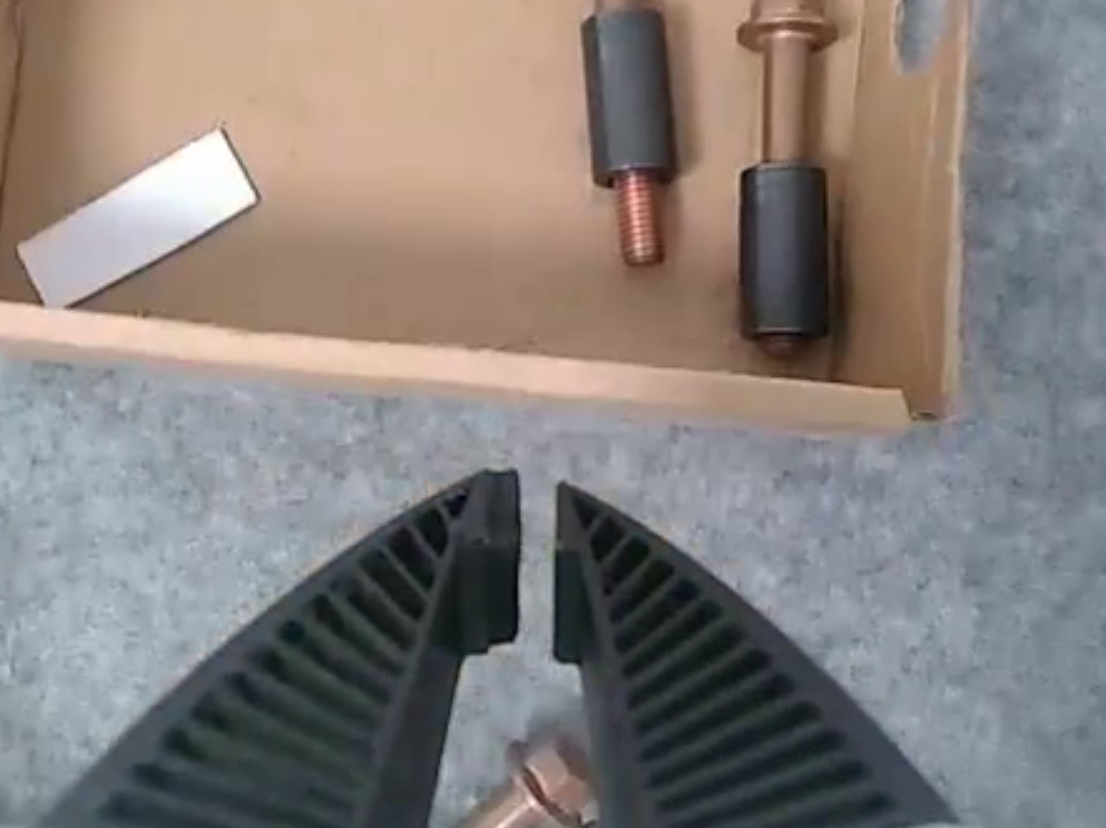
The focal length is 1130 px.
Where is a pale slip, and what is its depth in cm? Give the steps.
Location: (136, 218)
Opposite edges: (33, 287), (241, 163)
Size in the image = √((241 − 33)² + (287 − 163)²) = 242 px
Actual size ≈ 5.1 cm
Depth = focal length × actual size / size in the image = 1130 × 5.1 / 242 = 23.8 cm
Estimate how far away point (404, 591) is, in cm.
11.3
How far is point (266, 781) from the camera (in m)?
0.085
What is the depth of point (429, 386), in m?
0.177
